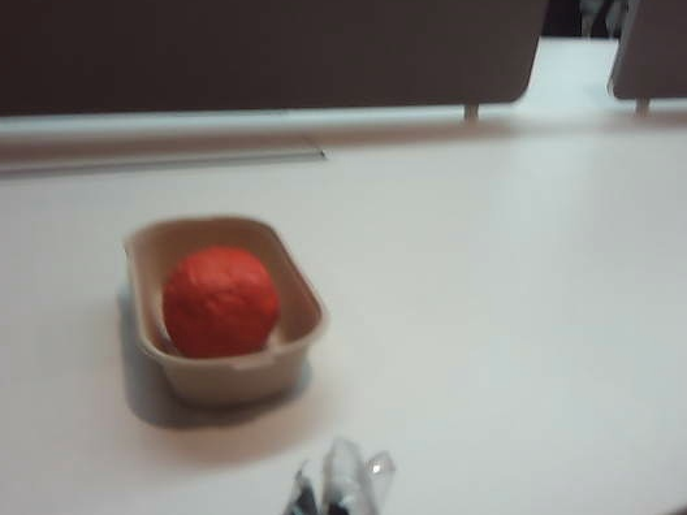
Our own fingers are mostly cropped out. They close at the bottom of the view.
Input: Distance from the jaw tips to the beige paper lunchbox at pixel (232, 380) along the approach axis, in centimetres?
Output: About 20.5 centimetres.
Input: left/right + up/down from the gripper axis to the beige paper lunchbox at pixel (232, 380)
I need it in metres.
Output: The gripper should go 0.076 metres left and 0.141 metres down.
